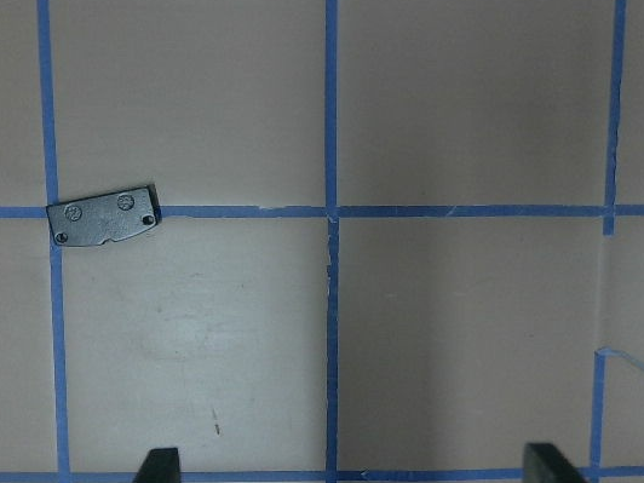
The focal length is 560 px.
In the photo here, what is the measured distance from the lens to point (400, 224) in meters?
0.490

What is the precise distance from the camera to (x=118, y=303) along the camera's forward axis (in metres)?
0.485

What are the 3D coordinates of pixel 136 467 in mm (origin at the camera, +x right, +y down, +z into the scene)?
(-168, 204, 496)

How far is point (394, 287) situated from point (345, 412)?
0.395 ft

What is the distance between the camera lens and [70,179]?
47.5 centimetres

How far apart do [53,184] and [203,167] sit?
0.129 metres

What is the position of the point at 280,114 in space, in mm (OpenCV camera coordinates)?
(-36, -108, 479)

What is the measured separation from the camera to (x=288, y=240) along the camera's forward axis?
1.598ft

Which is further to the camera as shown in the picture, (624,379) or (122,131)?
(624,379)

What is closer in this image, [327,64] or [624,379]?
[327,64]

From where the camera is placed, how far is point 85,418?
491 mm

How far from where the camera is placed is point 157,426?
0.495 m

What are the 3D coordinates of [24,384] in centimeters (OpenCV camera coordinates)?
(-26.3, 12.7, 48.6)

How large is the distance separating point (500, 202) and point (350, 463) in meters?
0.267

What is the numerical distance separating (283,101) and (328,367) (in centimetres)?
23.5

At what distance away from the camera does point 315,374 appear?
497 millimetres

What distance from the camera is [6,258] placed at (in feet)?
1.566

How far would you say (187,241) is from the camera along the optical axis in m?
0.483

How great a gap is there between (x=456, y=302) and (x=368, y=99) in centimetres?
19.2

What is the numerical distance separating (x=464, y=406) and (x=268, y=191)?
0.850ft
